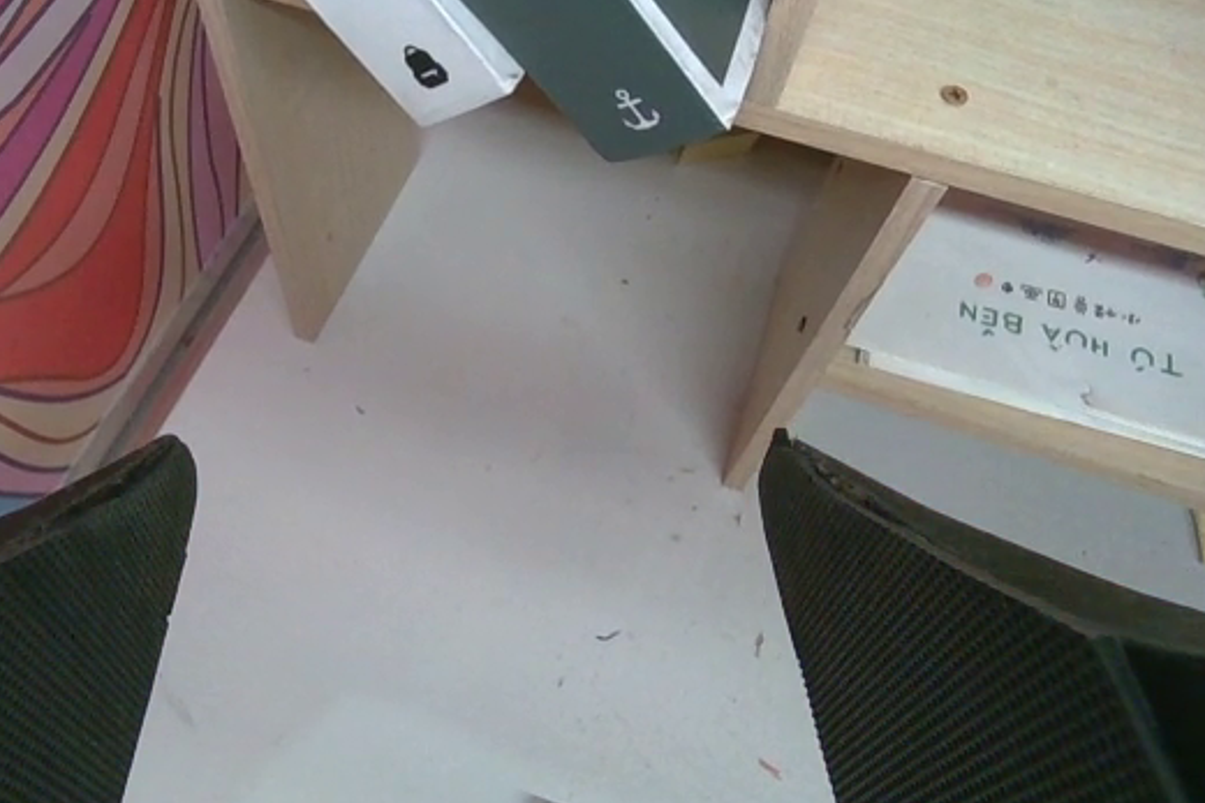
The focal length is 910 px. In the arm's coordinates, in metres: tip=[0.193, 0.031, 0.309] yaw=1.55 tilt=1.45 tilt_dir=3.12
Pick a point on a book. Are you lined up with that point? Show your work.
Book: pixel (426, 47)
Where the gripper would land if lowered straight down: (467, 753)
Gap right in the picture ~ -0.012 m
Gap up in the picture ~ 0.119 m
Picture right, in the arm's axes = (cos(yaw), sin(yaw)) = (cos(1.55), sin(1.55)) = (0.021, 1.000)
Picture up, in the arm's axes = (-sin(yaw), cos(yaw)) = (-1.000, 0.021)
Move = gap right * picture right + gap up * picture up = -0.012 * (0.021, 1.000) + 0.119 * (-1.000, 0.021) = (-0.119, -0.010) m
Goal = tip + move = (0.193, 0.031) + (-0.119, -0.010) = (0.074, 0.021) m
Length of the move = sqrt((-0.119)**2 + (-0.010)**2) = 0.119 m
Lined up (within 0.02 m)? 0.119 >= 0.02, so no
